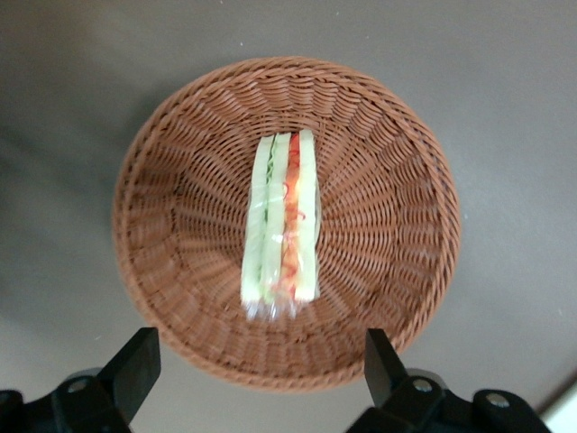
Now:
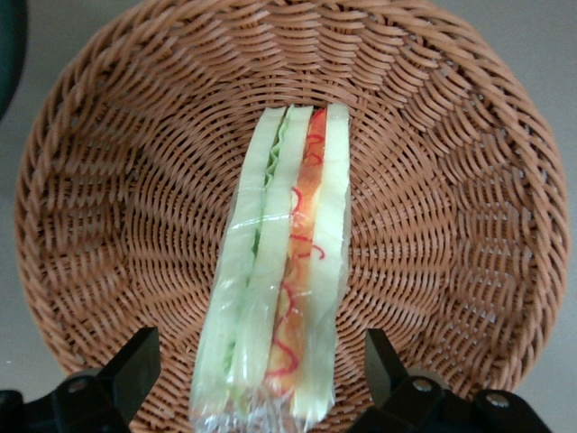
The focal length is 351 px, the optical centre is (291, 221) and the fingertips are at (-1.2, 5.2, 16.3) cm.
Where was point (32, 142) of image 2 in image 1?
[123, 176]
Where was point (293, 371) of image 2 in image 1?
[293, 276]
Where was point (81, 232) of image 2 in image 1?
[150, 231]
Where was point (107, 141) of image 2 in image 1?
[163, 170]
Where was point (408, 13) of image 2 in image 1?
[337, 75]
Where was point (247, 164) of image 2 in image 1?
[255, 173]
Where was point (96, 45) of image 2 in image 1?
[159, 114]
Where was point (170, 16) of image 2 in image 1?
[201, 93]
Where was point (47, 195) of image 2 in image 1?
[131, 208]
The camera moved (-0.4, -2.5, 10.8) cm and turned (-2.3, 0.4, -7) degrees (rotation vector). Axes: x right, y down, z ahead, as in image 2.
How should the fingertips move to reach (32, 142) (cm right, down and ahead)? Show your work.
Same point in image 1: (123, 176)
Lens distortion: small
Corrected for the turn = (123, 176) rotated by (2.3, -0.4, 7) degrees = (126, 141)
Parallax in x = 126 − 32 = 94 px
Pixels from centre = 126 − 291 = -165 px
Depth = (focal length × move right − pixels from centre × move ahead) ÷ parallax = (351 × (-0.4) − (-165) × 10.8) ÷ 94 = (-140.4 − (-1782)) ÷ 94 = 1641.6 ÷ 94 = 17.5 cm
Right of the camera = (x − centre x) × depth ÷ focal length = (32 − 291) × 17.5 ÷ 351 = -12.9 cm
Down from the camera = (y − centre y) × depth ÷ focal length = (142 − 221) × 17.5 ÷ 351 = -3.9 cm
Offset = (right, down, depth) − fingertips = (-12.9, -3.9, 17.5) − (-1.2, 5.2, 16.3) = (-11.7, -9.1, 1.2) cm
If I closed now, would that point be between the fingertips? no
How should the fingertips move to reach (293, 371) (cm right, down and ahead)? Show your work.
Same point in image 1: (293, 276)
Lens distortion: small
Corrected for the turn = (293, 276) rotated by (2.3, -0.4, 7) degrees = (285, 261)
Parallax in y = 261 − 371 = -110 px
Pixels from centre = 261 − 221 = 40 px
Depth = (focal length × move down − pixels from centre × move ahead) ÷ parallax = (351 × (-2.5) − 40 × 10.8) ÷ (-110) = (-877.5 − 432) ÷ (-110) = -1309.5 ÷ (-110) = 11.9 cm
Right of the camera = (x − centre x) × depth ÷ focal length = (293 − 291) × 11.9 ÷ 351 = 0.1 cm
Down from the camera = (y − centre y) × depth ÷ focal length = (371 − 221) × 11.9 ÷ 351 = 5.1 cm
Offset = (right, down, depth) − fingertips = (0.1, 5.1, 11.9) − (-1.2, 5.2, 16.3) = (1.3, -0.1, -4.4) cm
If I closed now, would that point be between the fingertips? maybe
